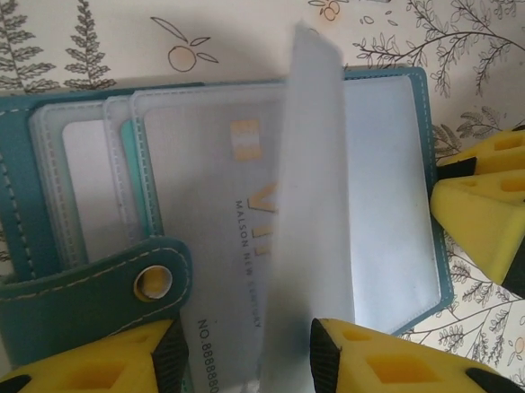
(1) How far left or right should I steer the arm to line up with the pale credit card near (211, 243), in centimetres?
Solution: 1.0 cm left
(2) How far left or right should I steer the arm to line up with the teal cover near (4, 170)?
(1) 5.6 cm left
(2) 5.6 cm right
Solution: 1
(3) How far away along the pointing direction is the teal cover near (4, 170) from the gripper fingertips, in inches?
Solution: 0.2 in
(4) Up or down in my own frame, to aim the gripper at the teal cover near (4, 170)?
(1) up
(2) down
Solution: 1
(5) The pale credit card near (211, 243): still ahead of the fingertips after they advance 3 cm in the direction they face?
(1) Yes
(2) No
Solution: 2
